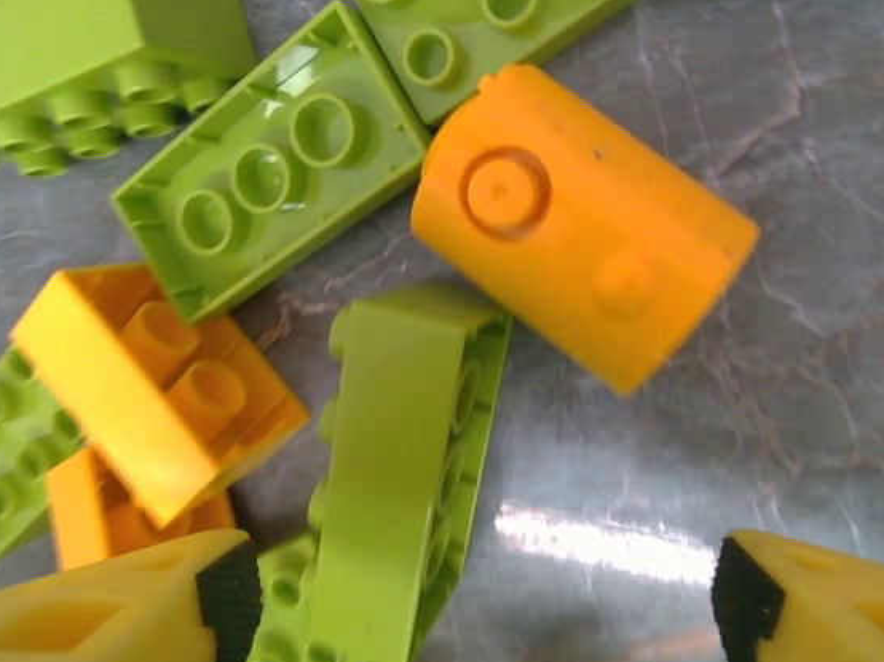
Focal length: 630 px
[request] Tracing a straight line with your finger from the lime green brick at <390, 490> toward the orange brick at <581, 225>, do you move right or left?
[reply] Right.
[request] Viewed from the camera, which direction does the orange brick at <581, 225> move if it trades places with the lime green brick at <390, 490>: right or left?
[reply] Left.
